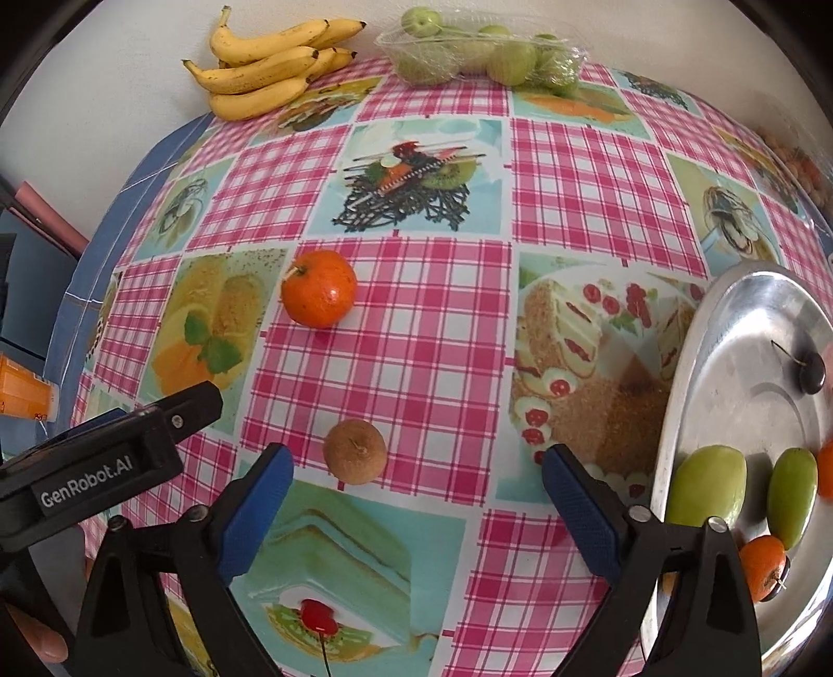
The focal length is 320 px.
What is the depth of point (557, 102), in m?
0.181
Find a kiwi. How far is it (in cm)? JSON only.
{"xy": [355, 451], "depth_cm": 11.2}
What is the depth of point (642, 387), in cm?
11.7
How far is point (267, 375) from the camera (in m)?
0.154
